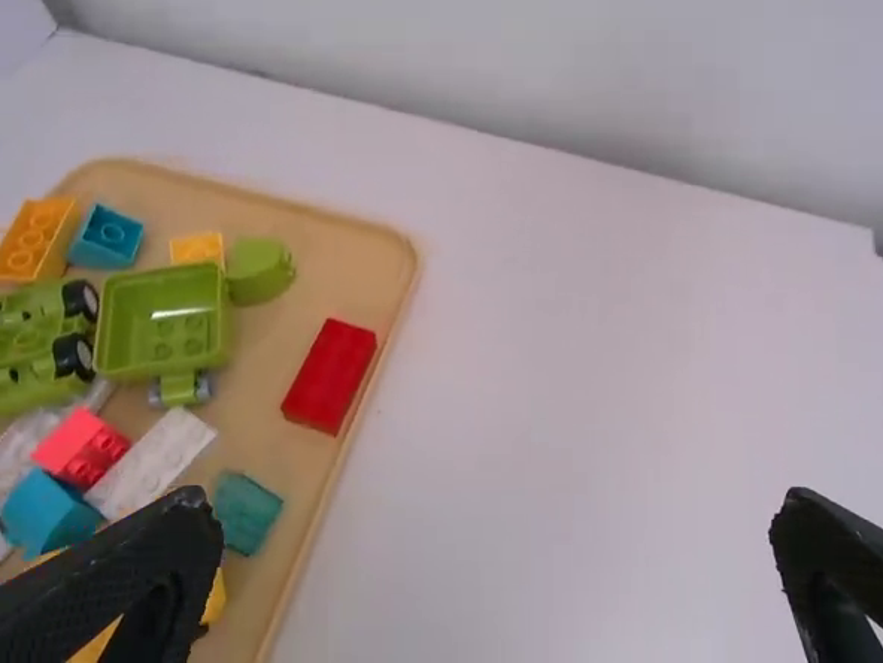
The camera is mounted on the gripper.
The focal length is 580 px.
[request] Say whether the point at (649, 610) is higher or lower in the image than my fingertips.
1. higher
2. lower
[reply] 2
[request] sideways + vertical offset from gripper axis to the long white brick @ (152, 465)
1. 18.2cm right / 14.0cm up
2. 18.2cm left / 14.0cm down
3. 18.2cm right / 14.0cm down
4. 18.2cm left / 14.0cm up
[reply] 2
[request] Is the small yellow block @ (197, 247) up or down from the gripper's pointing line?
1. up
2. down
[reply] 2
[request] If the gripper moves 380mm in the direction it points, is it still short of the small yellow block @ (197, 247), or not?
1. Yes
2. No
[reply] 2
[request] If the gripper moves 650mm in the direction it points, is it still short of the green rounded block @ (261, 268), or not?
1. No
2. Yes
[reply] 1
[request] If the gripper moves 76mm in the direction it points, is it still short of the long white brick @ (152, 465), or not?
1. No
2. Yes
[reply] 2
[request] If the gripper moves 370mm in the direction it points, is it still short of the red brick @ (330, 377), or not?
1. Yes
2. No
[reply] 2
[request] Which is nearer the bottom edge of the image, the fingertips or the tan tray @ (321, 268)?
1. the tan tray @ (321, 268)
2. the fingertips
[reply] 2
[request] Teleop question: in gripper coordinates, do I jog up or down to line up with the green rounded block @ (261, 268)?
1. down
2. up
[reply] 1
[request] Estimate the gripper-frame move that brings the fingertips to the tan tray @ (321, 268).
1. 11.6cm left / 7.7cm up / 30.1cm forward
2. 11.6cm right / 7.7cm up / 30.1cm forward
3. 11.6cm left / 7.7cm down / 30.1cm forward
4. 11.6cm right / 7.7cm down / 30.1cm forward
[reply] 3
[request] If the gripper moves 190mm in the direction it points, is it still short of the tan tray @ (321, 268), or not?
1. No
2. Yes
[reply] 2
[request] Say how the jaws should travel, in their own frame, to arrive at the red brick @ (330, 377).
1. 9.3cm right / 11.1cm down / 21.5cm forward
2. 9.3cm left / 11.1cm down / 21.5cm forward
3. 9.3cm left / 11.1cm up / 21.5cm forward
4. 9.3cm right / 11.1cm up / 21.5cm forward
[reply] 2
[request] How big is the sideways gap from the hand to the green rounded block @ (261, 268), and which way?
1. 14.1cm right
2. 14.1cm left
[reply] 2
